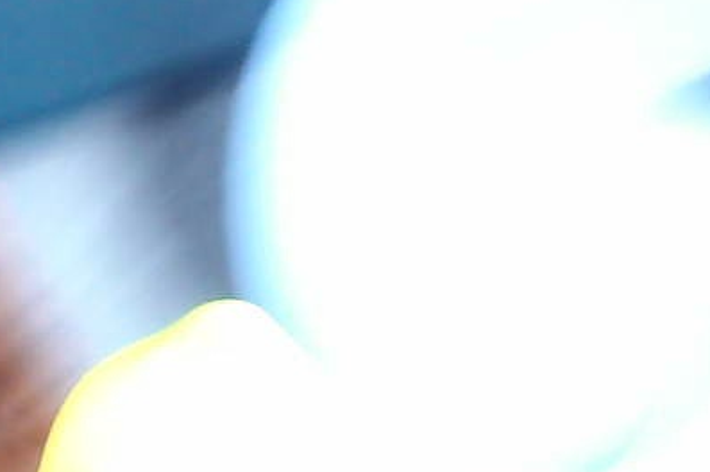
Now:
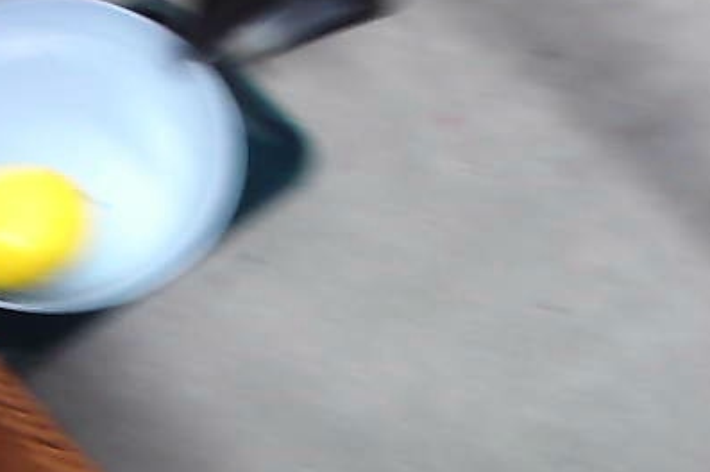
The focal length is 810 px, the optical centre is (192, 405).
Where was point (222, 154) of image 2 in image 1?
out of view
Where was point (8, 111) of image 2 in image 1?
out of view
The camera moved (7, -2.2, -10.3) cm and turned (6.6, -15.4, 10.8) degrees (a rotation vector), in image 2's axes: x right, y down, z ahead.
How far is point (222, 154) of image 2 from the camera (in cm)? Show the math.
Same point in image 1: out of view, so can't triangulate
Depth ≈ 45.4 cm
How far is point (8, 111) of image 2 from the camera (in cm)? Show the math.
Same point in image 1: out of view, so can't triangulate
Depth ≈ 48.1 cm
